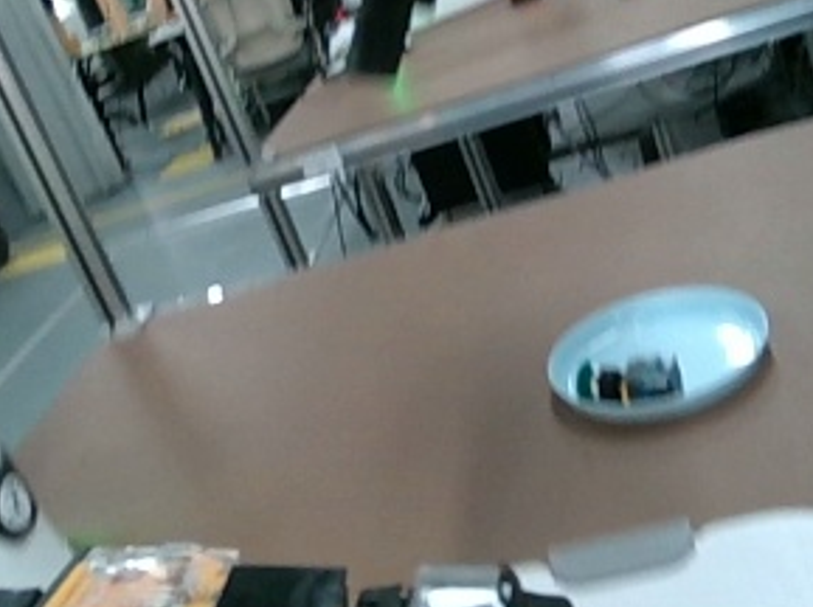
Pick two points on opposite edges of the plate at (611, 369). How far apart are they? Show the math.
True span ~ 17.7 cm
Edge pixels: (551, 371), (765, 340)
Apparent span = sqrt((765 - 551)**2 + (371 - 340)**2) = 216 px
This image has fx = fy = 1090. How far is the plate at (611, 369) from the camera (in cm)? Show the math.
Depth = focal length * true span / apparent span = 1090 * 17.7 / 216 = 89.3 cm
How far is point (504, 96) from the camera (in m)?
1.950
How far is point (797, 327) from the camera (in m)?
0.895
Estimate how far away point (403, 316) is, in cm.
121.8
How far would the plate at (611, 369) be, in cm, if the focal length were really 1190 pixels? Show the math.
Depth = focal length * true span / apparent span = 1190 * 17.7 / 216 = 97.5 cm
